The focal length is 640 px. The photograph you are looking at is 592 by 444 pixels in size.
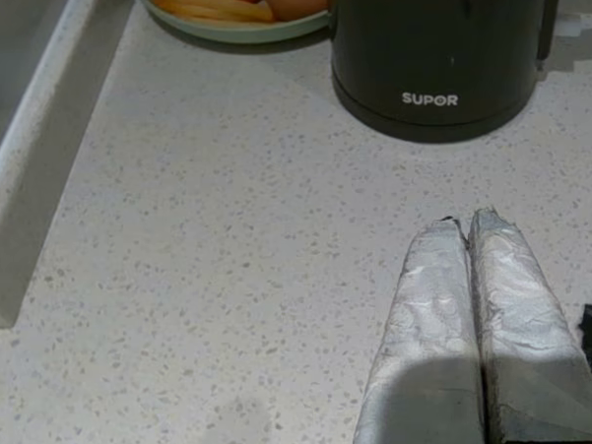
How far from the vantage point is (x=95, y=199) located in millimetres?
419

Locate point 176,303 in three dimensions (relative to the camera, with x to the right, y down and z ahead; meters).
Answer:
(-0.063, 0.045, 0.366)

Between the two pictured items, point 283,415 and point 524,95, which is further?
point 524,95

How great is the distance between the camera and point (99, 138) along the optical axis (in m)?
0.45

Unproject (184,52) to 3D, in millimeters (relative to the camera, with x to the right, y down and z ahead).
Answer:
(-76, -120, 491)

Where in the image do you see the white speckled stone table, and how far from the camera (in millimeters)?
(190, 235), 393 millimeters

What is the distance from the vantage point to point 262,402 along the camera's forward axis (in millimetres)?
323

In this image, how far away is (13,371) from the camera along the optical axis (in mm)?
357

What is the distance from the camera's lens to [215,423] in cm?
32.1

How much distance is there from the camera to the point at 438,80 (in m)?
0.37

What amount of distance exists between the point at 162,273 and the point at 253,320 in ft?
0.21

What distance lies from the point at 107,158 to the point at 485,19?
9.81 inches

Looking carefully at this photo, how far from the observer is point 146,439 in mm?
323

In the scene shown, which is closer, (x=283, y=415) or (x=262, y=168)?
(x=283, y=415)

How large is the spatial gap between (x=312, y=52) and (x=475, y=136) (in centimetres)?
14.0

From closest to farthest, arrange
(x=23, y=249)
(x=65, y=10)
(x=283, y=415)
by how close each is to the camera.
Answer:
(x=283, y=415) < (x=23, y=249) < (x=65, y=10)

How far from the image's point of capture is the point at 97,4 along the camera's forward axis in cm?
47.6

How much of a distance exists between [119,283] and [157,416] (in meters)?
0.09
